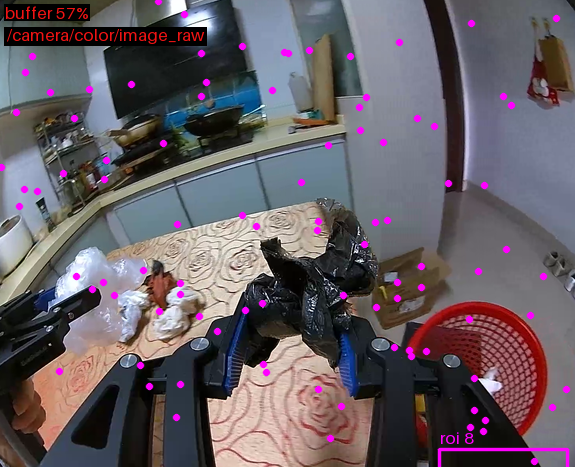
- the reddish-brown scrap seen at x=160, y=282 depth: 35.6 centimeters.
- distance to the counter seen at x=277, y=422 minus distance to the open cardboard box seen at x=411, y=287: -66.6 centimeters.
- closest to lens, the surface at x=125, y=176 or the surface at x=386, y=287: The surface at x=386, y=287.
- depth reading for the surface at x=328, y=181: 103.2 centimeters.
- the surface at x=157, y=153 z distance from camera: 98.8 centimeters.
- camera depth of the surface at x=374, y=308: 101.6 centimeters.
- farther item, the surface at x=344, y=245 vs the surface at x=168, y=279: The surface at x=168, y=279.
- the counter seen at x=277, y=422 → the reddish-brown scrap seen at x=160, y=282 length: 28.4 centimeters.
